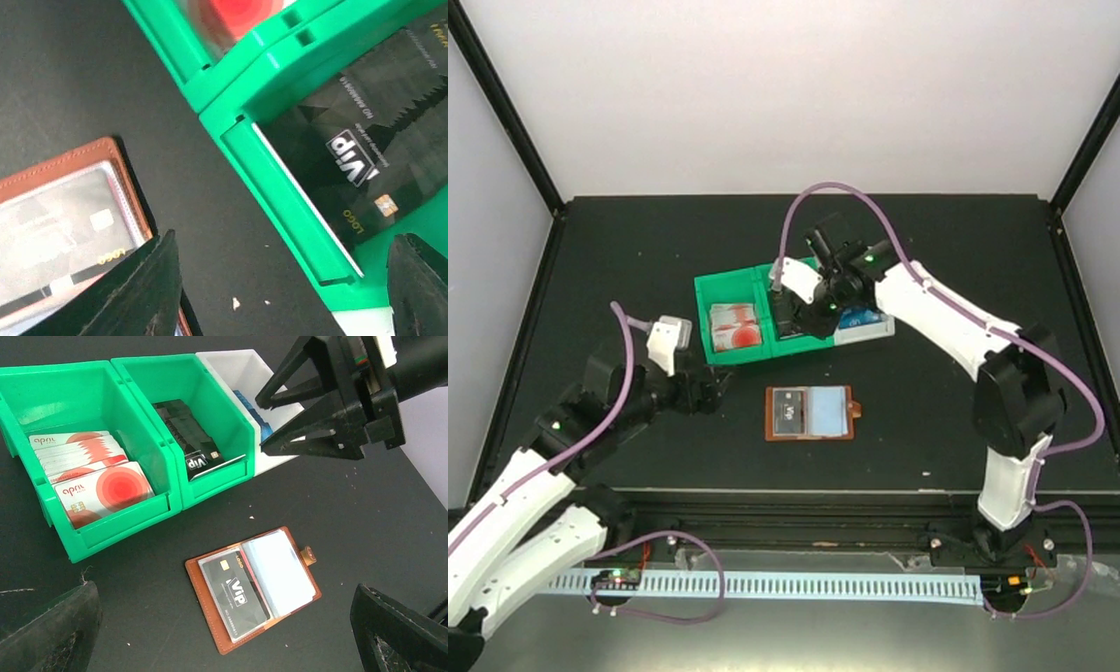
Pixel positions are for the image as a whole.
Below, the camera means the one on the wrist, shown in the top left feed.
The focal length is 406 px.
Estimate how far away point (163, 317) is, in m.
0.08
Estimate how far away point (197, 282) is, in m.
0.23
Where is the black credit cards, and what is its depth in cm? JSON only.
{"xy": [411, 124], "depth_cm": 22.6}
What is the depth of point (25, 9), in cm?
23.9
